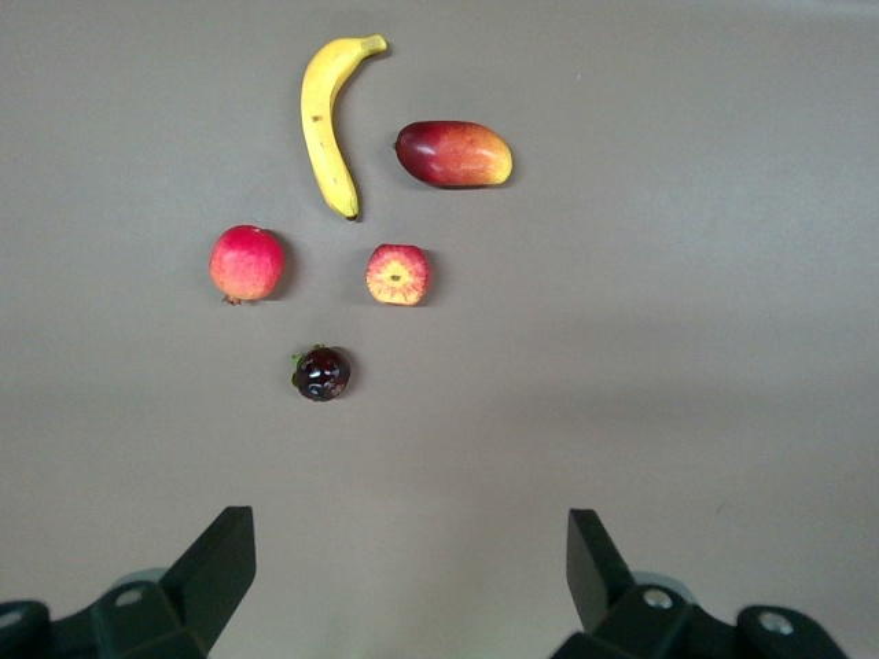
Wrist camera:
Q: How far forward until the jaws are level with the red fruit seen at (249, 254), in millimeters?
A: 388 mm
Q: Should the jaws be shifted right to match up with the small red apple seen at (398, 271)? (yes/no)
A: no
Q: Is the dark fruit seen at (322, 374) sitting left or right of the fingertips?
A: left
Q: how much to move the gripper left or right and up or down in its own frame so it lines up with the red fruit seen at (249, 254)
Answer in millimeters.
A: left: 189 mm, then up: 111 mm
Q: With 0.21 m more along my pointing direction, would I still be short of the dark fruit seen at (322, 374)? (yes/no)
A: yes
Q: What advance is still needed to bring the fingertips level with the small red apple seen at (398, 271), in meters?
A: 0.388 m
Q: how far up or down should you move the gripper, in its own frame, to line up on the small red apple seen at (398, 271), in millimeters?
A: up: 94 mm
